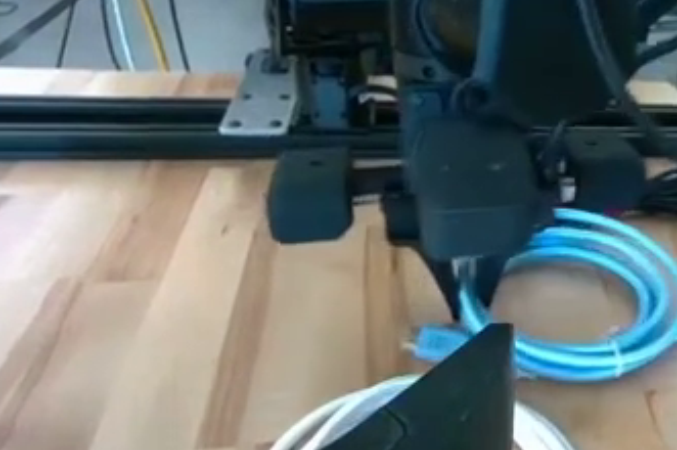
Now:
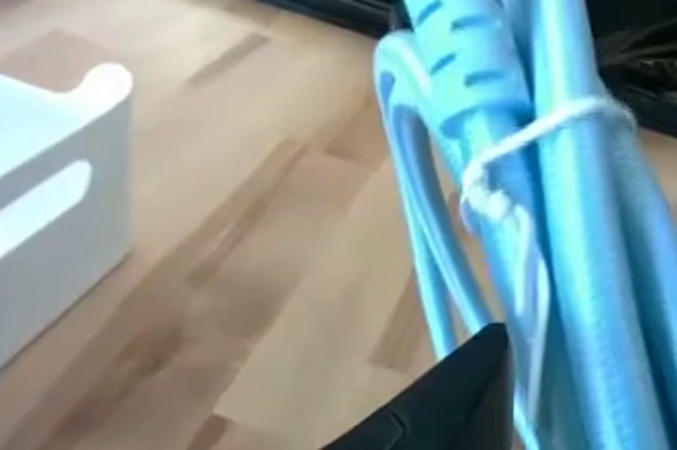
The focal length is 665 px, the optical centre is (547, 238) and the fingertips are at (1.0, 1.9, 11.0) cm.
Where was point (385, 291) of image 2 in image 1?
[198, 380]
